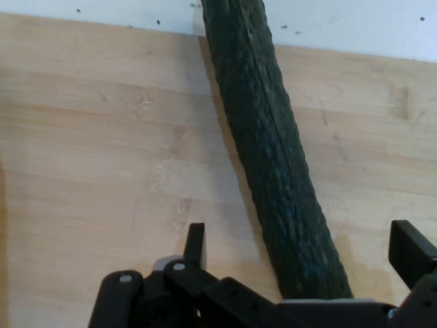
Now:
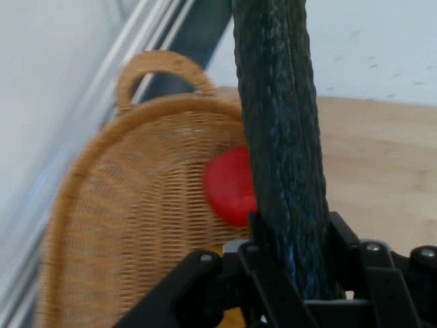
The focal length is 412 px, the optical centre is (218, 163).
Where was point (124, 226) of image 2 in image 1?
out of view
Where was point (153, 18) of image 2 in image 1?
out of view
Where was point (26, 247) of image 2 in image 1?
out of view
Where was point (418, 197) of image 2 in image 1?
[173, 166]
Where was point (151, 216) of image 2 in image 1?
out of view
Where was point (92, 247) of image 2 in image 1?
out of view
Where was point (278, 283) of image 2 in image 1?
on the gripper
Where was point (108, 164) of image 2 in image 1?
out of view
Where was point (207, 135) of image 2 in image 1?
out of view
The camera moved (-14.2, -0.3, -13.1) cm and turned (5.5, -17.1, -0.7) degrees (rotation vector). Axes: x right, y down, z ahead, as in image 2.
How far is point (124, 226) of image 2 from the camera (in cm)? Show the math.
Match in image 1: out of view, so can't triangulate
Depth by eye ≈ 46.7 cm
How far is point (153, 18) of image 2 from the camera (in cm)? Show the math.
Match in image 1: out of view, so can't triangulate
Depth by eye ≈ 62.0 cm
